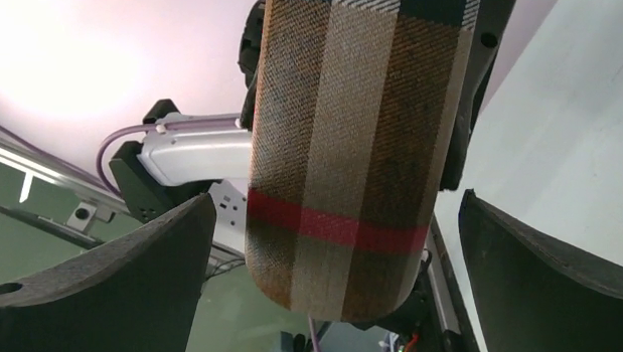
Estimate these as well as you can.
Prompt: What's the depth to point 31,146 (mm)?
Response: 875 mm

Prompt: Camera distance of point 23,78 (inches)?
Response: 31.8 in

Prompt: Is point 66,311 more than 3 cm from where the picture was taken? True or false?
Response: True

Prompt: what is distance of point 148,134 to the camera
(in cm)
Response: 44.1 cm

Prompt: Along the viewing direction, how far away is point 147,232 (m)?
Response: 0.109 m

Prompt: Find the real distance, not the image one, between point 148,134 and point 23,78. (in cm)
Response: 53.1 cm

